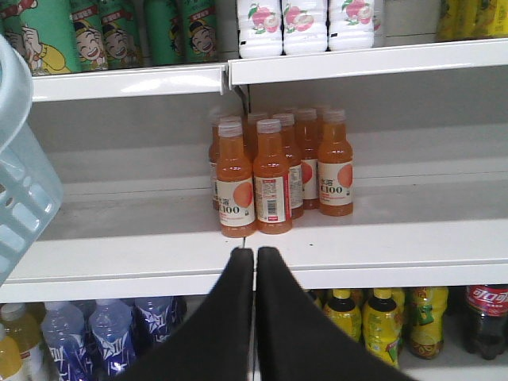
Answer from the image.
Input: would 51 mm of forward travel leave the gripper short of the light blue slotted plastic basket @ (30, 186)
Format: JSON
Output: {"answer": true}
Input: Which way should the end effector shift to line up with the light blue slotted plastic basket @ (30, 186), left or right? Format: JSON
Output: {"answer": "left"}
